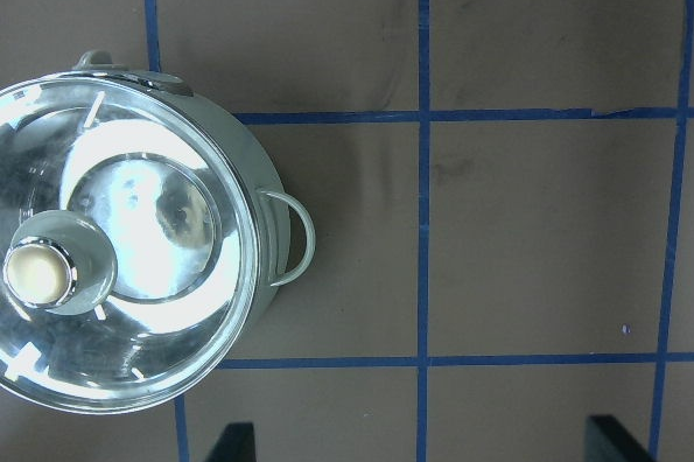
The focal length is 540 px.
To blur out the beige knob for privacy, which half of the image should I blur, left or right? left
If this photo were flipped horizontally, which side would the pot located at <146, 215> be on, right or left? right
